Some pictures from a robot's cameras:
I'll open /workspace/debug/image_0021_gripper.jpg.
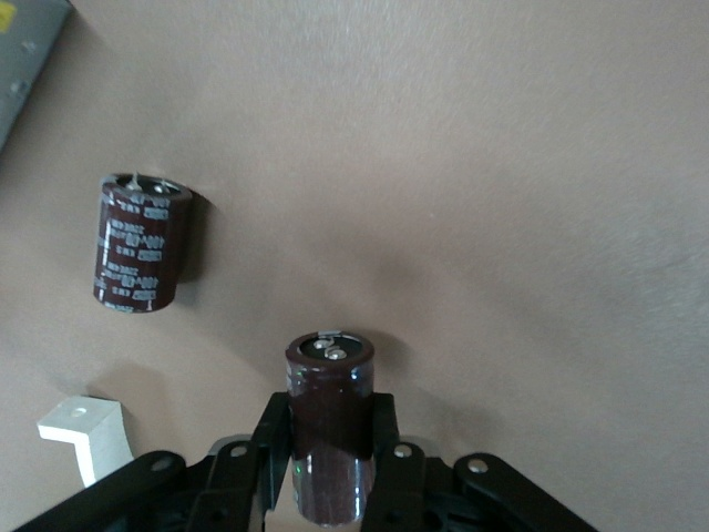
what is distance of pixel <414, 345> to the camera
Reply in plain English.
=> 168 millimeters.
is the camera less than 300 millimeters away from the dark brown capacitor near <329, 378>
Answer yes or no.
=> Yes.
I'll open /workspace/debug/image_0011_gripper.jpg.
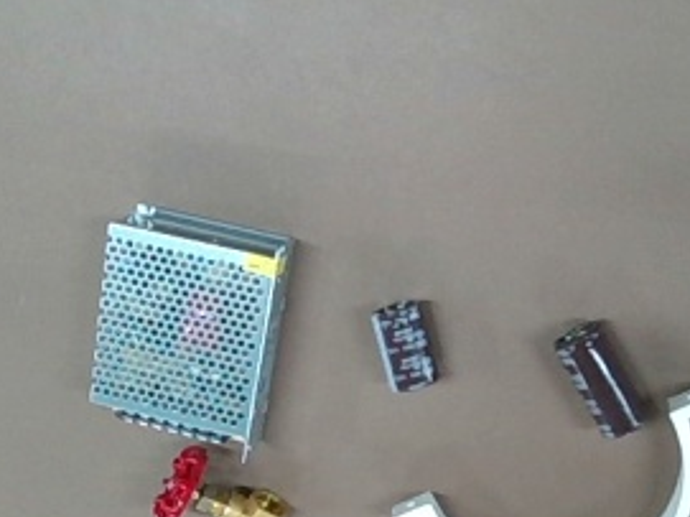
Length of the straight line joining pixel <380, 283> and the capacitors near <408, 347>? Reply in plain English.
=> About 44 millimeters.
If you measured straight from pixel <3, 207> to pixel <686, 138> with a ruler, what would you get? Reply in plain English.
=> approx 401 millimeters
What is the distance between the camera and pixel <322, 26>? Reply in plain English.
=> Pixel <322, 26> sits about 557 millimeters away.
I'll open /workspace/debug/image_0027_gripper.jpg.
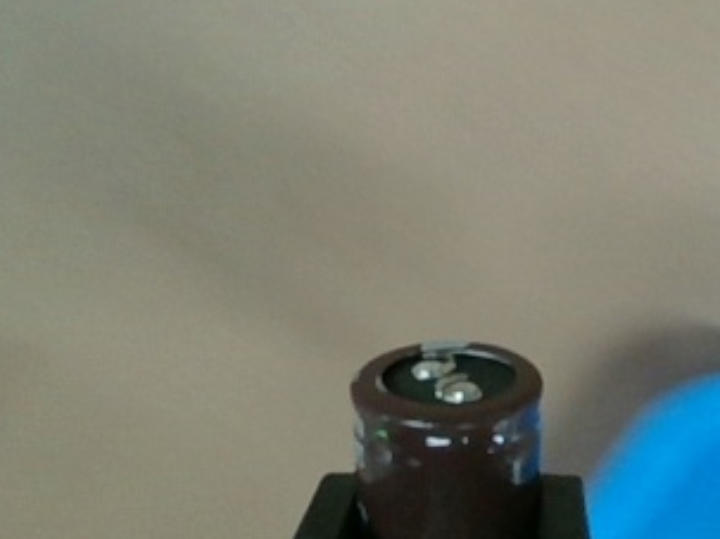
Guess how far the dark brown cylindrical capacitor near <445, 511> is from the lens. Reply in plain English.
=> Looks like 143 millimeters.
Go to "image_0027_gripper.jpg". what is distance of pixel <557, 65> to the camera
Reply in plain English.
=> Looks like 263 millimeters.
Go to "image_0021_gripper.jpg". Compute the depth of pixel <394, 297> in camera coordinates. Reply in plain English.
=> Around 164 millimeters.
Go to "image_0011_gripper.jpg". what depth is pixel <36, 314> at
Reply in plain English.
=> Maybe 623 millimeters.
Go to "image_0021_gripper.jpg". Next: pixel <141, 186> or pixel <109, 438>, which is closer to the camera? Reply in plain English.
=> Pixel <141, 186>, it seems.
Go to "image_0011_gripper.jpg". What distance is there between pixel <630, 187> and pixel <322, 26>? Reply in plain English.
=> Around 191 millimeters.
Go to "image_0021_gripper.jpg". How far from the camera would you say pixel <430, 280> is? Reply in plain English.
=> Around 159 millimeters.
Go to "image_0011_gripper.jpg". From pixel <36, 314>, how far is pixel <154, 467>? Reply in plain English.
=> Estimated: 120 millimeters.
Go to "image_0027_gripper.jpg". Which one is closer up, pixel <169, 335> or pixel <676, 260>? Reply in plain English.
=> That would be pixel <676, 260>.
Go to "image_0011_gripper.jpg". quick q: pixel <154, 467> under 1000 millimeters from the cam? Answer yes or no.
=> Yes.
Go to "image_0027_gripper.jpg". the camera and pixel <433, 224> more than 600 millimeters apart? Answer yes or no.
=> No.
